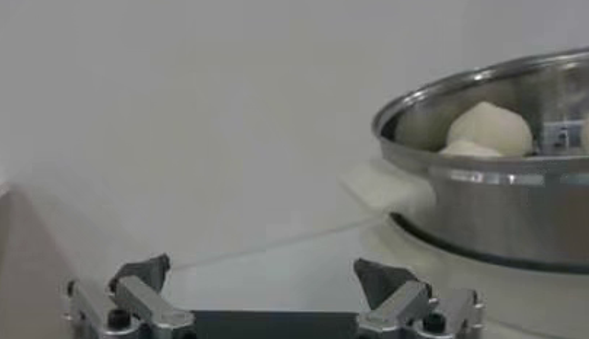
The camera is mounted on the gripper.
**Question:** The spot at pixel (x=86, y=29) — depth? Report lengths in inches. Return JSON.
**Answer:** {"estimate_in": 24.3}

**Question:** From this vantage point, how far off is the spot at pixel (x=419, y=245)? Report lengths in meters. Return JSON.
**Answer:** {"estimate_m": 0.384}

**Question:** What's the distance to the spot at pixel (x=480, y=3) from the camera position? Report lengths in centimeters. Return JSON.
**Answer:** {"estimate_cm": 64.2}

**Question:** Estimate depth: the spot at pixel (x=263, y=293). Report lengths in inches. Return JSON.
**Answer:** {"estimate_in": 24.5}

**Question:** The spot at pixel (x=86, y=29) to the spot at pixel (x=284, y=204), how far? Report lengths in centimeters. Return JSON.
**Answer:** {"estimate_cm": 37.2}

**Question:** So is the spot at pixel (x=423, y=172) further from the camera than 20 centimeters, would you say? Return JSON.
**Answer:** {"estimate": true}

